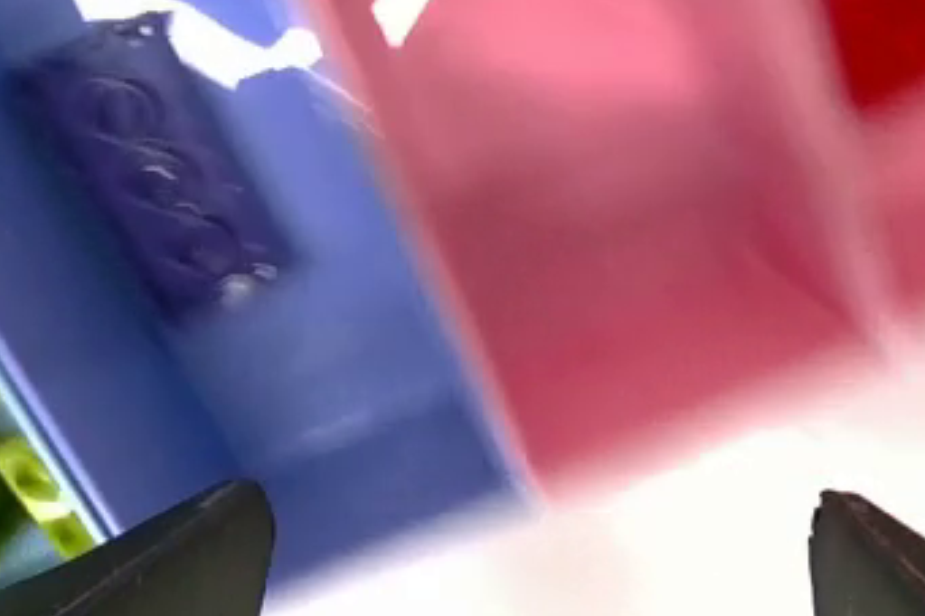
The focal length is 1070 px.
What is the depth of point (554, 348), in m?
0.264
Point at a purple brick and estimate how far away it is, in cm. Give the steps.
Position in the image: (115, 96)
Edges: (84, 38), (234, 300)
Size in the image = √((234 − 84)² + (300 − 38)²) = 302 px
Physical size ≈ 6.5 cm
Depth = focal length × physical size / size in the image = 1070 × 6.5 / 302 = 23.0 cm
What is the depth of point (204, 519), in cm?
12.9
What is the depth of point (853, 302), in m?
0.206
